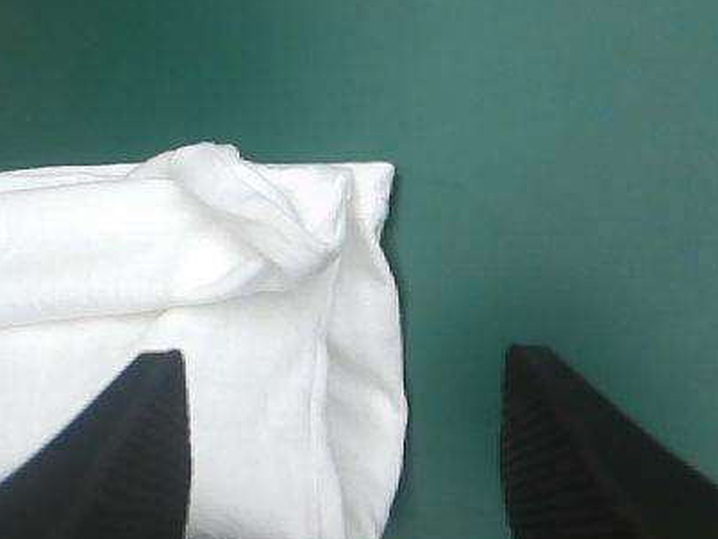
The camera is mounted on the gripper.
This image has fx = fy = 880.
The camera is separated from the spot at pixel x=668, y=409 by 0.271m.
From the viewpoint of this photo, the spot at pixel x=506, y=104 is 0.284m away.
Judging by eye, the spot at pixel x=365, y=538 is 0.273m from the camera.
The distance of the spot at pixel x=654, y=168 from the spot at pixel x=365, y=538 is about 0.142m.
